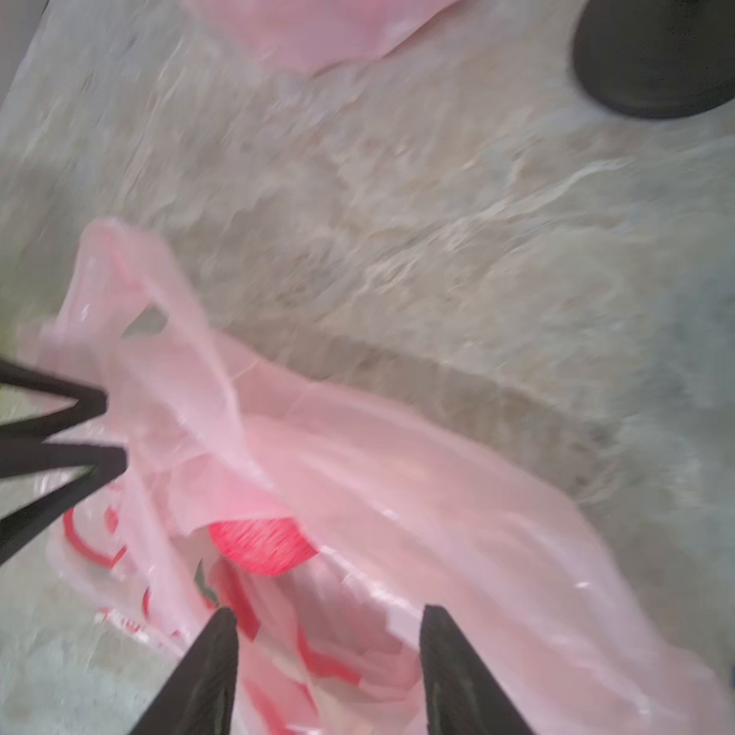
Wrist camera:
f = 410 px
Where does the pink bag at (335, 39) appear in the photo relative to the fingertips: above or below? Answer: above
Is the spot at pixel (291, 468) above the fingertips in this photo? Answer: yes
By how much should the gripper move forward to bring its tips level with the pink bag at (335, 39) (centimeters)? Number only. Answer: 37
